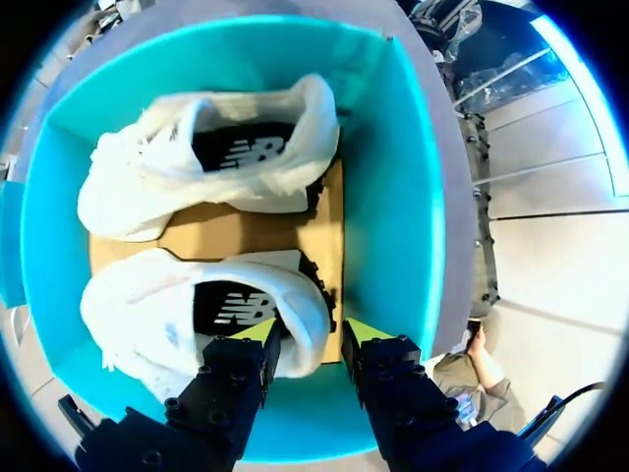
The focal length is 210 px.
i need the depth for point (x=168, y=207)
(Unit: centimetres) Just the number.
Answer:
11.8
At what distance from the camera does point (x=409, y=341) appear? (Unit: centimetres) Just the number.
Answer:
8.7
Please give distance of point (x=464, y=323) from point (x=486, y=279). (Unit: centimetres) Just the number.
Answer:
151.8
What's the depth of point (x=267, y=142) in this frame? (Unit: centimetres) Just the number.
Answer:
16.4
